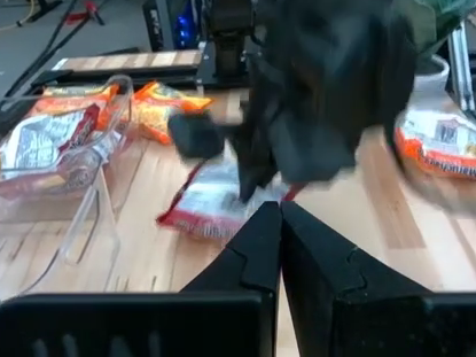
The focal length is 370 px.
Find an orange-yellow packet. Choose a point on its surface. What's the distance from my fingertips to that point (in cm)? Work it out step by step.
Where the fingertips would meet: pixel (278, 219), depth: about 11.0 cm
Orange-yellow packet: pixel (156, 93), depth: about 61.4 cm
Ahead = object depth - fingertip depth = 61.4 - 11.0 = 50.4 cm
Right of the fingertips: about -15.4 cm
Down from the fingertips: about -11.9 cm
Straight-line distance = sqrt(ahead^2 + right^2 + down^2) = sqrt(50.4^2 + (-15.4)^2 + (-11.9)^2) = 54.0 cm
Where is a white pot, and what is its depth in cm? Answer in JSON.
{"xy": [429, 82], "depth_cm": 52.7}
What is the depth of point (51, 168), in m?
0.372
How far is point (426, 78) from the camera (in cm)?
52.6
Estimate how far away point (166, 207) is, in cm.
45.2
